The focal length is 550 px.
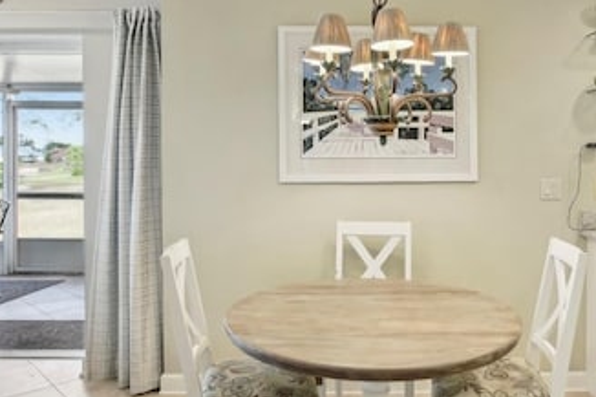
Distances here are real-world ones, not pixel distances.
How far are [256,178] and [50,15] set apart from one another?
1.56 m

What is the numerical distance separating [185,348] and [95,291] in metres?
1.62

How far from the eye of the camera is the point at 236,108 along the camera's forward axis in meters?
3.06

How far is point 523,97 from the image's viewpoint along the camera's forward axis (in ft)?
9.54

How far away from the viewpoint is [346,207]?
3033 millimetres

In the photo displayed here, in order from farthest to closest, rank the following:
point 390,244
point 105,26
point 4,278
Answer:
point 4,278
point 105,26
point 390,244

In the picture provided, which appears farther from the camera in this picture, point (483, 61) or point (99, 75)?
point (99, 75)

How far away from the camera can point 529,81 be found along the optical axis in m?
2.90

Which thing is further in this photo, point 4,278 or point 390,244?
point 4,278

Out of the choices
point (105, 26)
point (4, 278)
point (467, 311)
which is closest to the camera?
point (467, 311)

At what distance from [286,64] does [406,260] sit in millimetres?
1233

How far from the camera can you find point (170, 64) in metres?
3.07

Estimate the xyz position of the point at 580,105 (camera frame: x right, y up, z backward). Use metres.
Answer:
(1.59, 0.52, -2.89)

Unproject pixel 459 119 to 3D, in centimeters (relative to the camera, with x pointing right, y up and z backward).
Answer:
(90, 43, -292)

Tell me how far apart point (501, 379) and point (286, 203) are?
150cm

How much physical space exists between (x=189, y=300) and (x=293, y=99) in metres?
1.21

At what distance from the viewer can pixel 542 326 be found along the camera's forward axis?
2190 mm

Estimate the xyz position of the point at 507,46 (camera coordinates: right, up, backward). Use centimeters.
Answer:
(117, 85, -290)

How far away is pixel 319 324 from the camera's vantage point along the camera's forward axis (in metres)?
1.91

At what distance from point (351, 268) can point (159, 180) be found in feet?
3.95

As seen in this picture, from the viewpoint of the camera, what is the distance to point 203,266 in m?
3.12

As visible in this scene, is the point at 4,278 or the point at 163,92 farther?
the point at 4,278

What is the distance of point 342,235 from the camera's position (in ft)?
9.41
